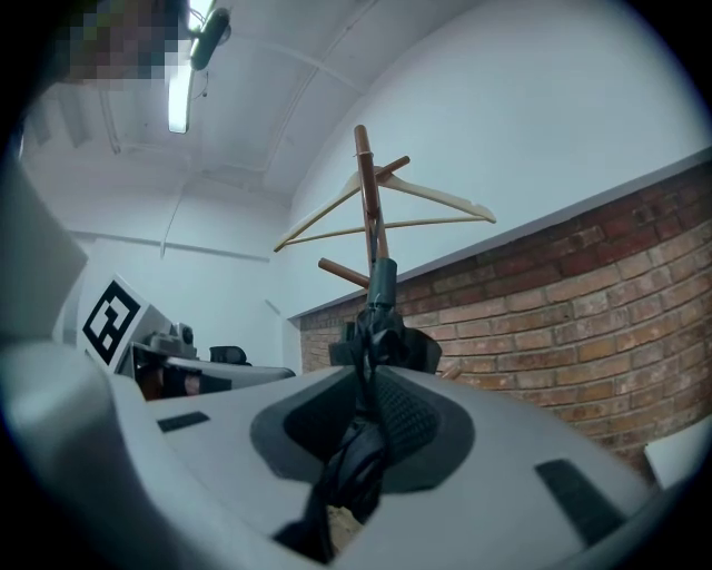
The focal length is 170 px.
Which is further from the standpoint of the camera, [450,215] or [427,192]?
[450,215]

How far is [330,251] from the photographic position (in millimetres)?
1053

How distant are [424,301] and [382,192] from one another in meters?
0.535

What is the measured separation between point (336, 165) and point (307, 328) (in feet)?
4.826

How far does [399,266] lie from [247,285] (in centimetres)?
173.2

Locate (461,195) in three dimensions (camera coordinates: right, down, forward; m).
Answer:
(0.316, -0.276, 0.441)

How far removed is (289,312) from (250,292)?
524mm

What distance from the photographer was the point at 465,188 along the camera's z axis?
429 millimetres

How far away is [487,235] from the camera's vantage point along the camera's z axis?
14.47 inches

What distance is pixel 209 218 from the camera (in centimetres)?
151.1

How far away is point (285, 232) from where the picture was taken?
207.1cm

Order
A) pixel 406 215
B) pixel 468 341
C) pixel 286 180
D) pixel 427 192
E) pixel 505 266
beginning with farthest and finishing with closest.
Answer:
pixel 286 180
pixel 406 215
pixel 468 341
pixel 505 266
pixel 427 192

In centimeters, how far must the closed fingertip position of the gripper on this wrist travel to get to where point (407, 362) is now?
6.0

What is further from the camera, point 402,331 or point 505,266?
point 505,266

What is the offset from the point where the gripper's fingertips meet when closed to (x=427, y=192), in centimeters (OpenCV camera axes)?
(13.2, -22.2, 16.8)

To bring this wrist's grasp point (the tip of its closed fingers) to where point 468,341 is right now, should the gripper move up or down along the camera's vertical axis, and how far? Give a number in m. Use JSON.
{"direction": "down", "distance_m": 0.135}

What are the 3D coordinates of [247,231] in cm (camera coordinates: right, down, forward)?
(-136.0, -64.6, 177.3)

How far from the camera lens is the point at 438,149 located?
1.651ft

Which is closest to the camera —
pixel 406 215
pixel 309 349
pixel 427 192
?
pixel 427 192

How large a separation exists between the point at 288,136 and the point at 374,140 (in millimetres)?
1196

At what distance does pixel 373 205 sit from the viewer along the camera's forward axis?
8.72 inches

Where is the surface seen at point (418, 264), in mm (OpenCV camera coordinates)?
(197, -66, 539)

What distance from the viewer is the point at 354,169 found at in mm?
960

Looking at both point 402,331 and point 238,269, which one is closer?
point 402,331

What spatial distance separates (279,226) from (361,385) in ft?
7.676

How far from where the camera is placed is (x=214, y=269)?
4.801 ft

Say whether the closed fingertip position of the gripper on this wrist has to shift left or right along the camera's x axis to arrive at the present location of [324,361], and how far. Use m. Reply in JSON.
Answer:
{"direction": "left", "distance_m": 0.271}
